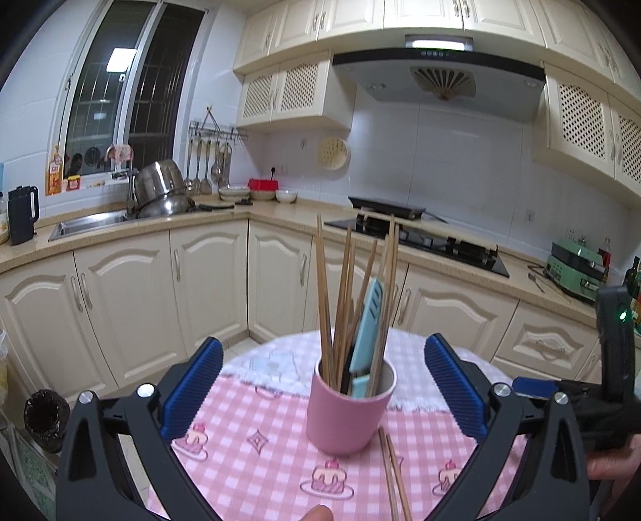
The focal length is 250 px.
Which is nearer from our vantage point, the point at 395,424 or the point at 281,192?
the point at 395,424

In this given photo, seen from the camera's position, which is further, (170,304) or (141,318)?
(170,304)

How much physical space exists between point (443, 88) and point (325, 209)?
1019 millimetres

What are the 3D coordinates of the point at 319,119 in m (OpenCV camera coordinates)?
(-0.021, -0.838, 1.213)

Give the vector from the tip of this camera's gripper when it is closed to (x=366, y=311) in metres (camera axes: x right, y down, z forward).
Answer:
(0.045, 0.009, 0.116)

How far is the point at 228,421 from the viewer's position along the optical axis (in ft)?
0.796

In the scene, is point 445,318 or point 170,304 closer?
point 445,318

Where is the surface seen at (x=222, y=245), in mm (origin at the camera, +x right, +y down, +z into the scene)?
(-484, -107, 1111)

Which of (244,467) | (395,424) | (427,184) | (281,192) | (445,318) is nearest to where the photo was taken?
(244,467)

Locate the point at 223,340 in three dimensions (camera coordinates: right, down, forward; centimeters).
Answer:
(-56.3, 40.9, 126.9)

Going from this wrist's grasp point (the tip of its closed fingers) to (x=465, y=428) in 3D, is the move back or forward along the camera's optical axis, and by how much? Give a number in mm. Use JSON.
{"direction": "back", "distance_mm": 67}

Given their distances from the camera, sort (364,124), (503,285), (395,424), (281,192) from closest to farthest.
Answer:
(395,424)
(503,285)
(364,124)
(281,192)

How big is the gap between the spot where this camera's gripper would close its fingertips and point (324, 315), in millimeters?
112

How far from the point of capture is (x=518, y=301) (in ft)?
1.954

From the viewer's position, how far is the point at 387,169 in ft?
4.288

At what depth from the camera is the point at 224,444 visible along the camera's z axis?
8.27 inches

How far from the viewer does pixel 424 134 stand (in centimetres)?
113.1

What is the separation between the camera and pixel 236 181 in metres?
1.678

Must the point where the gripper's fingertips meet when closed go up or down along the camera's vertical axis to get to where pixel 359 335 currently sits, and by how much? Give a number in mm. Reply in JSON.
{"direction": "down", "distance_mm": 33}

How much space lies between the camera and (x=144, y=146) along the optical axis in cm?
110.8

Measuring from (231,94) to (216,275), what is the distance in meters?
1.292

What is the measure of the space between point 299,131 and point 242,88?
1.844 ft

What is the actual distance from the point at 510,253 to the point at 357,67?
1163 millimetres

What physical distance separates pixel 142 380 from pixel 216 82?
1.845 meters

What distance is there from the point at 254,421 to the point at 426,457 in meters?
0.216

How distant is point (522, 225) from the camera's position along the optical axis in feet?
3.109

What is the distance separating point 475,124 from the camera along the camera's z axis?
952 millimetres
